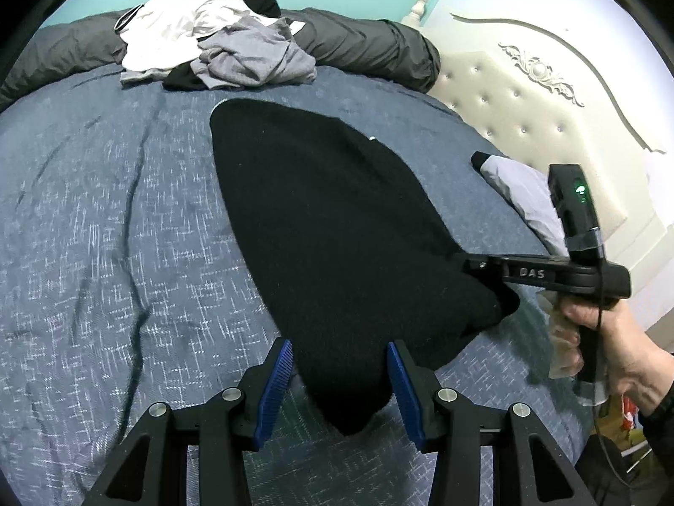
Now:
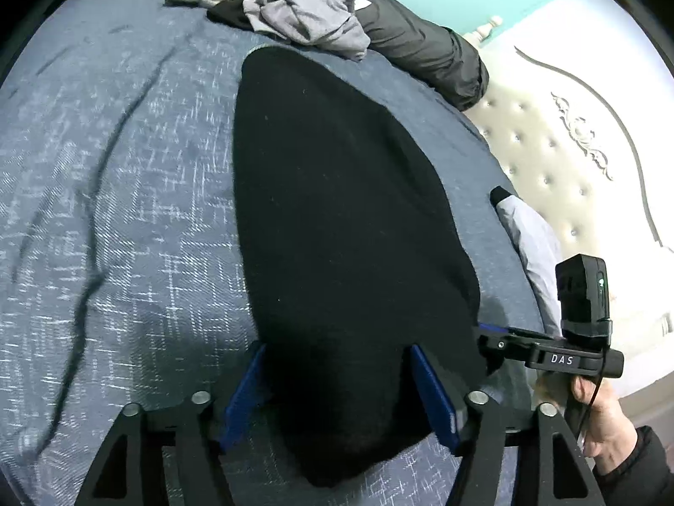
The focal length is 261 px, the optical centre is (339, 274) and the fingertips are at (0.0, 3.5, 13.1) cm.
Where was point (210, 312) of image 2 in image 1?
[233, 318]
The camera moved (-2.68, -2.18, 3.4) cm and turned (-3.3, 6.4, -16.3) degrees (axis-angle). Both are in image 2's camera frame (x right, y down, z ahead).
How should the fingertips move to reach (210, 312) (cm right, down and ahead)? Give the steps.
Match in image 1: (233, 318)
Lens distortion: small
Corrected for the turn = (233, 318) rotated by (3.3, -6.4, 16.3) degrees = (192, 268)
Shift in y = 268 − 312 = -44 px
Pixels from centre = 268 − 274 = -6 px
Depth = (focal length × move down − pixels from centre × move ahead) ÷ shift = (261 × (-2.18) − (-6) × 3.4) ÷ (-44) = (-568.98 − (-20.4)) ÷ (-44) = -548.58 ÷ (-44) = 12.5 cm
Right of the camera ≈ -6.8 cm
Down from the camera ≈ 2.0 cm
Offset = (right, down, depth) − fingertips = (-6.8, 2.0, 12.5) − (0.0, 3.5, 13.1) = (-6.8, -1.5, -0.6) cm
Between the fingers? no
